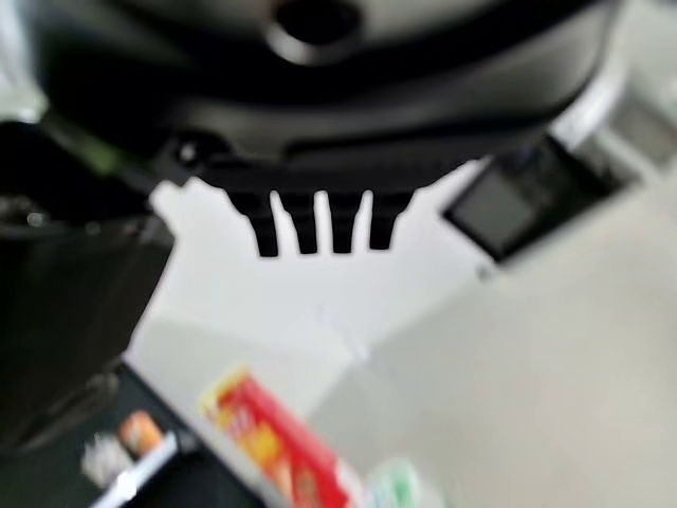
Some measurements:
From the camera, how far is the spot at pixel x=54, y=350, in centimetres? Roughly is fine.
Roughly 9 centimetres

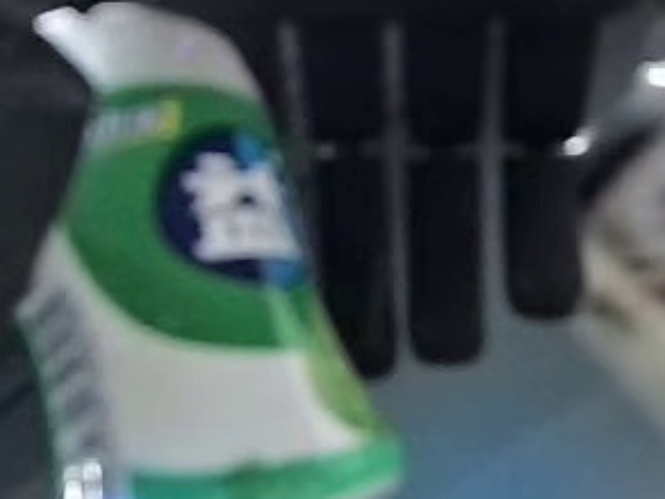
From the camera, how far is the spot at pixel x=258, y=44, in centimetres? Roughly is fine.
Roughly 11 centimetres

